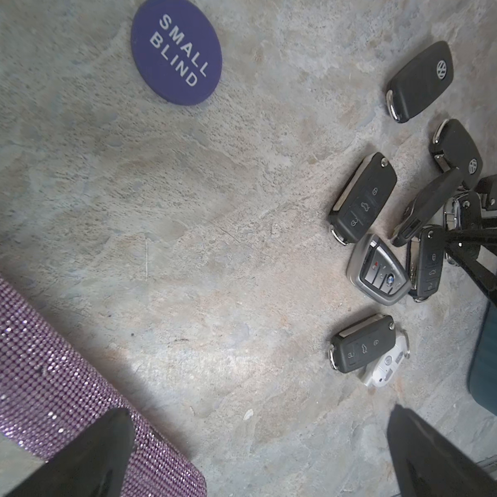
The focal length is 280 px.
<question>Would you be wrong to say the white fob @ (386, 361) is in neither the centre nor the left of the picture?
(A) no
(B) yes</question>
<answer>A</answer>
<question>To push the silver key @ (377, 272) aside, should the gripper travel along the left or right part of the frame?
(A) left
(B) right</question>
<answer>B</answer>
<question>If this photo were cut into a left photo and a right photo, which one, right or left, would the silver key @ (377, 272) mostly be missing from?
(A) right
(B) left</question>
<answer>B</answer>
